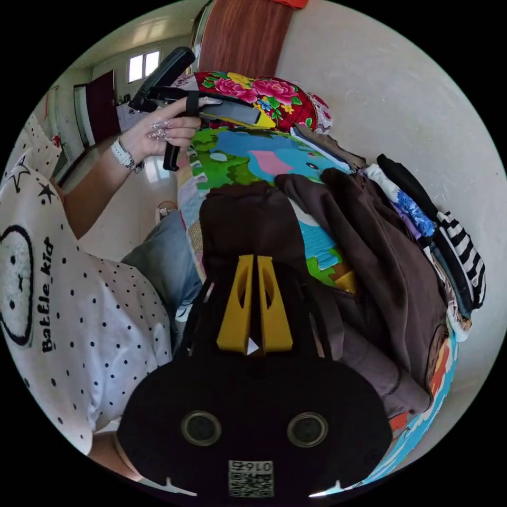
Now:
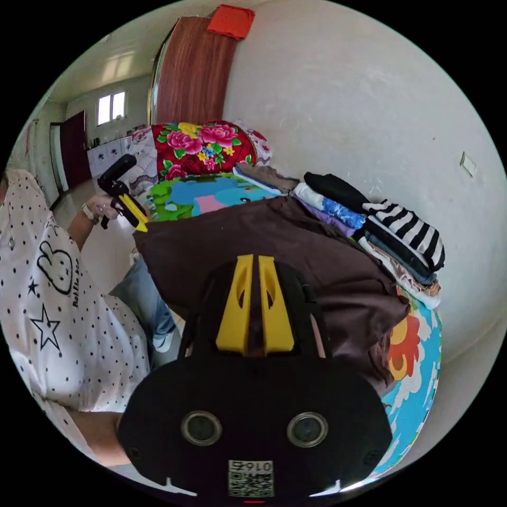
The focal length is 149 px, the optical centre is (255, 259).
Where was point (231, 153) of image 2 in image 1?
[290, 111]
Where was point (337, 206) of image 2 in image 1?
[413, 204]
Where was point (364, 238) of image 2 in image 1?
[428, 248]
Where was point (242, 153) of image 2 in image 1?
[302, 115]
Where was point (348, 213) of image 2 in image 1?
[423, 216]
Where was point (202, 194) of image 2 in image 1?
[258, 148]
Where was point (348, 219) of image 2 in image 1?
[422, 223]
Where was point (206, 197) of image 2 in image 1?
[263, 152]
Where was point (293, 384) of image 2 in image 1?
on the gripper
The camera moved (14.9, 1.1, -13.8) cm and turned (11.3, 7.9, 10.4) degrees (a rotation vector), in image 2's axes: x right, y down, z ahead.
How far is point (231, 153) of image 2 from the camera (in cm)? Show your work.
In image 1: (290, 111)
Lens distortion: too large to triangulate
Depth by eye ≈ 99.5 cm
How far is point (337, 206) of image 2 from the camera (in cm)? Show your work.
In image 1: (413, 204)
Lens distortion: too large to triangulate
Depth by eye ≈ 66.8 cm
